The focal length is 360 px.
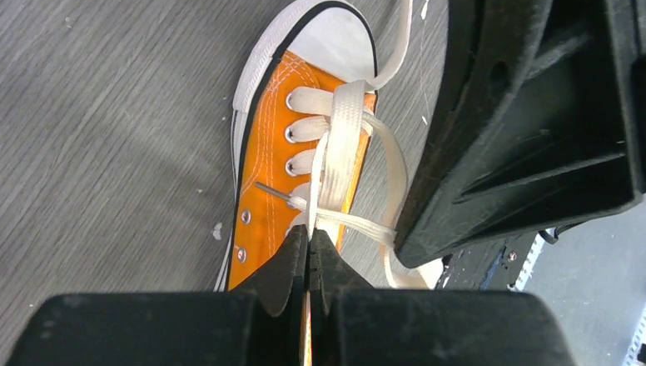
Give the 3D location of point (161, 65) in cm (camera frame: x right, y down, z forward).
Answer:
(-8.7, -6.3, 19.2)

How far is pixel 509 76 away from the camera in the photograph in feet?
0.305

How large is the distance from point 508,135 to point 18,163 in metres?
0.208

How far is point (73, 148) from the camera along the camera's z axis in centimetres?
17.5

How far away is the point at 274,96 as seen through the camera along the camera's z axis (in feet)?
0.614

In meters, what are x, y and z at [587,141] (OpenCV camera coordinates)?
(0.082, -0.013, 0.113)

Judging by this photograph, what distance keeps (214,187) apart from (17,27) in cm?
11.7

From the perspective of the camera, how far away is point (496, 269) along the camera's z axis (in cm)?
36.7

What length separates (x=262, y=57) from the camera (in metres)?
0.191

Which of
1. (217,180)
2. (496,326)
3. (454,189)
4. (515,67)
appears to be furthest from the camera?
(217,180)

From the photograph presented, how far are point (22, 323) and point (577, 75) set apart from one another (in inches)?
9.89

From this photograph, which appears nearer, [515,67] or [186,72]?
[515,67]

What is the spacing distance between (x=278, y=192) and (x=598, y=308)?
0.540m

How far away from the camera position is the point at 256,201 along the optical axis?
0.185m

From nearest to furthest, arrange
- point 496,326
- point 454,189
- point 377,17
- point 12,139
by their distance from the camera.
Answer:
point 496,326 → point 454,189 → point 12,139 → point 377,17

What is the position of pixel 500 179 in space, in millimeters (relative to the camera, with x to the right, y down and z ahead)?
(59, -1, 121)

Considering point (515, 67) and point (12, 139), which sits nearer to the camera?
point (515, 67)

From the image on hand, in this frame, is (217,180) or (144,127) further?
(217,180)

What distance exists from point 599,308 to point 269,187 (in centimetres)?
54.7

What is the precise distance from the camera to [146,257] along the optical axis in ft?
0.649

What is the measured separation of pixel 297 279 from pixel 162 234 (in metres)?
0.141

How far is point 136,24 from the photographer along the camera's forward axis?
18.4 centimetres

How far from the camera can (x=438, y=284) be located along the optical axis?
12.88 inches
